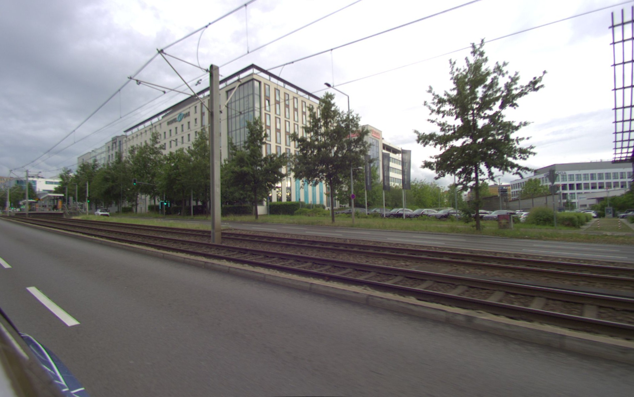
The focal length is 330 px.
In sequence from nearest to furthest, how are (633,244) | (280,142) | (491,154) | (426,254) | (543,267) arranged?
1. (543,267)
2. (426,254)
3. (633,244)
4. (491,154)
5. (280,142)

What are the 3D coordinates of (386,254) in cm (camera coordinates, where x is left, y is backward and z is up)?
(-246, -1086, -181)

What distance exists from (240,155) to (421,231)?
20.8m

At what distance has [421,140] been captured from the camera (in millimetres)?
23043

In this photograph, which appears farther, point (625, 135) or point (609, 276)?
point (625, 135)

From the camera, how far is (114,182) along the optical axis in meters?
75.1

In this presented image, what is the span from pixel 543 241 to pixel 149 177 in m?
68.3

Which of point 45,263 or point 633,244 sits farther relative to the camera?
point 633,244

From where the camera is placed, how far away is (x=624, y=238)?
55.7 feet

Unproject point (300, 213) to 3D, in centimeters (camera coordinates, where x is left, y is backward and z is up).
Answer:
(176, -4934, -235)

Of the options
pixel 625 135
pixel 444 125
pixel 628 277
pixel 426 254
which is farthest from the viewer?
pixel 625 135

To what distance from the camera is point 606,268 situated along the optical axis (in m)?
7.60

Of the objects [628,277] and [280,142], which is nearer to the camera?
[628,277]

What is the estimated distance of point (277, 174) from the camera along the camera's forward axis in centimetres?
3707

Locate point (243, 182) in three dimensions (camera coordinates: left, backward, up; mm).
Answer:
(7697, -36781, 1590)

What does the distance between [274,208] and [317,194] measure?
16979 mm

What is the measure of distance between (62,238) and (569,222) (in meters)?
38.7

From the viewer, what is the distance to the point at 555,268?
8.06m

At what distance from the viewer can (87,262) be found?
864 centimetres

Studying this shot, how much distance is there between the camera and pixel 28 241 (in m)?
14.3

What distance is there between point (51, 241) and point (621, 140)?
5347cm

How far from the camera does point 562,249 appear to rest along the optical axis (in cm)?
1288

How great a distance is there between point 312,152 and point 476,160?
45.8 feet
